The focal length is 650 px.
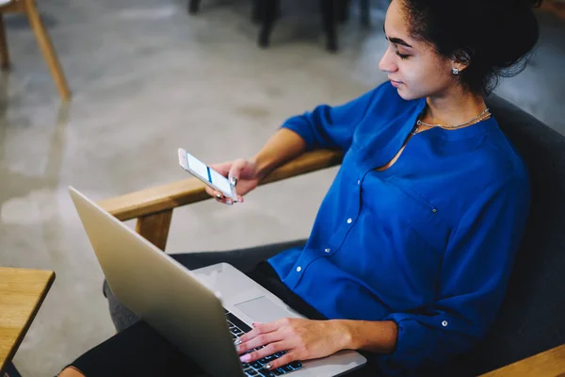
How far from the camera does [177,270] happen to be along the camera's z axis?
0.85 metres

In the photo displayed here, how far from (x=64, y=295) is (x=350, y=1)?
9.53ft

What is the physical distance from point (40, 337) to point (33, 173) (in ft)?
2.91

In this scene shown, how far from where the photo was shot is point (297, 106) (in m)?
3.02

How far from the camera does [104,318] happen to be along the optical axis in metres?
1.93

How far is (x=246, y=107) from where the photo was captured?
9.87 ft

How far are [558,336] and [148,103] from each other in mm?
2303

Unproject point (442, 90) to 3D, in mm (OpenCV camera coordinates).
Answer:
(283, -175, 1152)

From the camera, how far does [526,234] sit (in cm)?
118

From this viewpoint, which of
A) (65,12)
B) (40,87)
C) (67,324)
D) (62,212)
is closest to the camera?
(67,324)

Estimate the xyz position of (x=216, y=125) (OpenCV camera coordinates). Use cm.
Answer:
(-29, -28, 286)

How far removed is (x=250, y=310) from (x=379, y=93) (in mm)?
522

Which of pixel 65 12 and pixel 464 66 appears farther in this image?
pixel 65 12

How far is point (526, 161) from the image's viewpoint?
1221 millimetres

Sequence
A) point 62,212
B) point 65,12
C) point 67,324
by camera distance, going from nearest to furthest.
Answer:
point 67,324 → point 62,212 → point 65,12

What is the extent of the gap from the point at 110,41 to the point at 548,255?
9.73ft

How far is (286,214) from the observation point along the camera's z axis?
2.40 m

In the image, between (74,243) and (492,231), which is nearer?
(492,231)

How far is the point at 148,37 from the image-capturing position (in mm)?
3656

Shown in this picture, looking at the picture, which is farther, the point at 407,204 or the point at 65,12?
the point at 65,12

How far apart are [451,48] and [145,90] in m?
2.26

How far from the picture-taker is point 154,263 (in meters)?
0.91

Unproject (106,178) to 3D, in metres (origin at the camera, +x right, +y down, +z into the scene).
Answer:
(-0.68, -0.04, 2.53)
